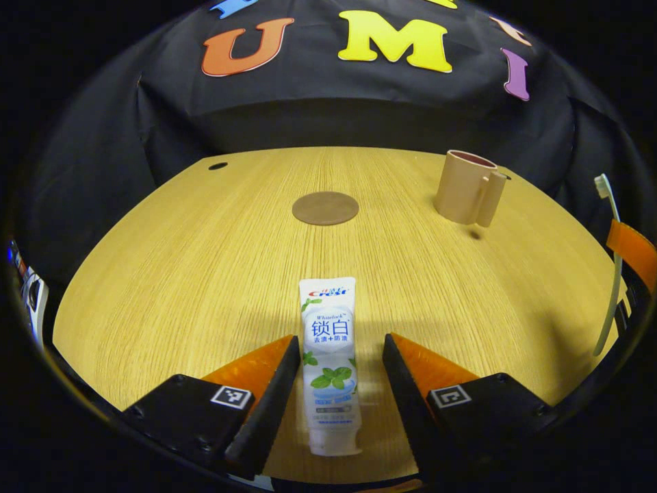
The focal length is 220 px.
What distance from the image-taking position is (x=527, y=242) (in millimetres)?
231

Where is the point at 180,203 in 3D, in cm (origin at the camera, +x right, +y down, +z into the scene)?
(-27.2, -8.9, 32.8)

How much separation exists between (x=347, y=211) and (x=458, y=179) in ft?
0.495

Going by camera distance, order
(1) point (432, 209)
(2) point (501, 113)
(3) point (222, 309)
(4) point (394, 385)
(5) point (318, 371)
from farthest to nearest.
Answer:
1. (2) point (501, 113)
2. (1) point (432, 209)
3. (3) point (222, 309)
4. (5) point (318, 371)
5. (4) point (394, 385)

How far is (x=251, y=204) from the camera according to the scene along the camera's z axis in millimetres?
305

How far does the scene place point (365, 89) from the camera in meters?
0.437

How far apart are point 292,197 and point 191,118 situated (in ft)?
1.693

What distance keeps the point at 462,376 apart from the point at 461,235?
21.2 cm

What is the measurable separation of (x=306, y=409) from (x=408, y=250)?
0.191 meters

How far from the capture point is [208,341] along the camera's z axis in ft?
0.464

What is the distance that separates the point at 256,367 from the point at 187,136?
28.35 inches

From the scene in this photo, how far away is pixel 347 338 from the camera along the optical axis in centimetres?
13.6

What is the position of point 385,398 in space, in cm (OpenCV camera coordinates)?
(3.5, 11.4, 10.8)

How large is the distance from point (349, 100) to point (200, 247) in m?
0.539

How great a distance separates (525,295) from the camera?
0.160 meters

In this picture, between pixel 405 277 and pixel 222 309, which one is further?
pixel 405 277

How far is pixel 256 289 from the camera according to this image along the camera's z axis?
0.603 ft

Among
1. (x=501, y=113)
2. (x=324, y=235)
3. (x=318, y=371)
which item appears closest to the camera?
(x=318, y=371)

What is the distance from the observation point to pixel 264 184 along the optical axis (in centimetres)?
36.3

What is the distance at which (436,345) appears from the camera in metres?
0.136

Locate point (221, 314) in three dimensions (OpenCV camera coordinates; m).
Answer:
(-0.092, 0.064, 0.162)

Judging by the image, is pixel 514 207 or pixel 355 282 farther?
pixel 514 207
